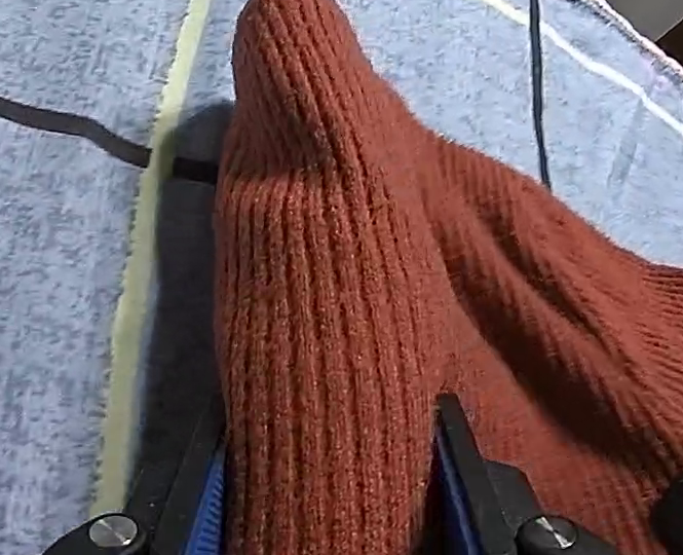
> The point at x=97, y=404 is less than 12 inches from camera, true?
Yes
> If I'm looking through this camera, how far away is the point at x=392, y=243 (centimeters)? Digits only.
11.7
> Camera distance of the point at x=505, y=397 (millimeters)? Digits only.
151
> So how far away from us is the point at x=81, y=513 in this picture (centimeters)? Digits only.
12.2
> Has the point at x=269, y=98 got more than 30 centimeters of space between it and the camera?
No
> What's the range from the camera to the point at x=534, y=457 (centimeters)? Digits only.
14.5
